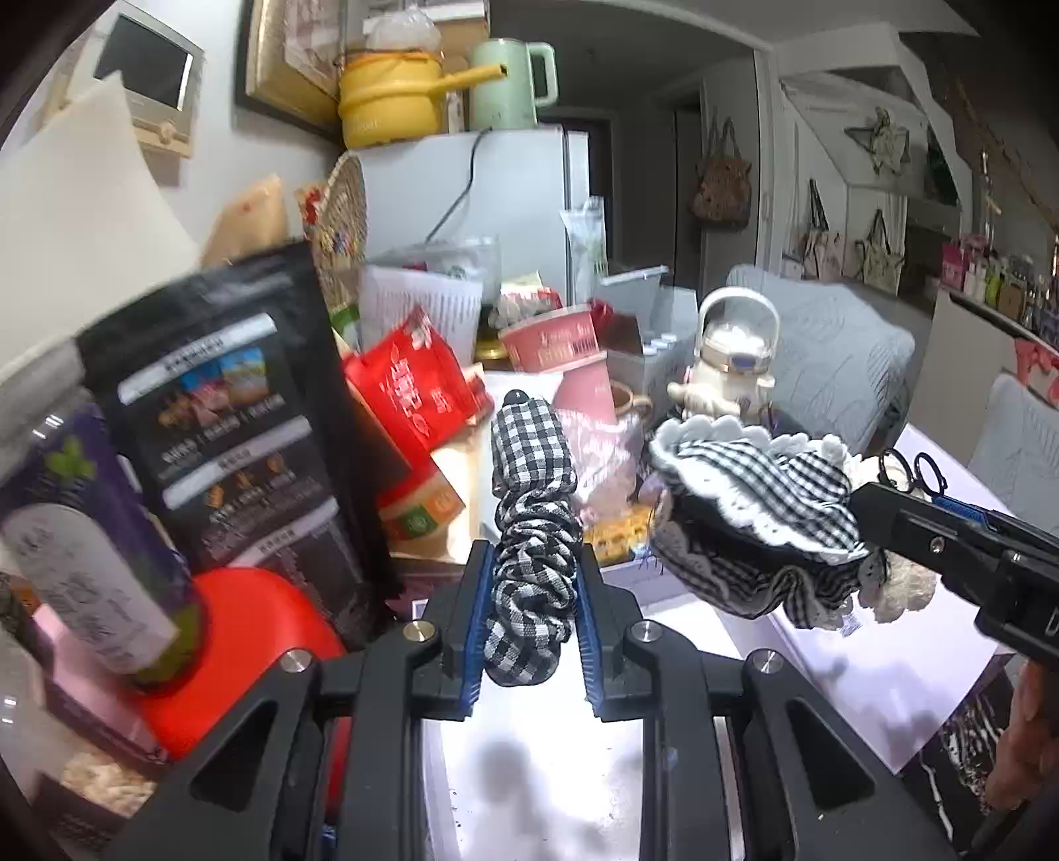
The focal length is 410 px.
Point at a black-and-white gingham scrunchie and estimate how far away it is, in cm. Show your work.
Position in the image: (533, 530)
Endpoints: (499, 538), (581, 541)
Apparent span = sqrt((581 - 499)^2 + (541 - 538)^2) = 82 px
Physical span: about 2.2 cm
Depth = focal length * physical span / apparent span = 410 * 2.2 / 82 = 11.0 cm
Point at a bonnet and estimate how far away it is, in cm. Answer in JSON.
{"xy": [748, 523], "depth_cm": 9.6}
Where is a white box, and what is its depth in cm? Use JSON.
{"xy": [569, 781], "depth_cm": 18.0}
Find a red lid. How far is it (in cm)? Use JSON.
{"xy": [245, 636], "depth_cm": 11.2}
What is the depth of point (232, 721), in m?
0.044
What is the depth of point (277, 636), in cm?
11.7
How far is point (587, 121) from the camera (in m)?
2.724
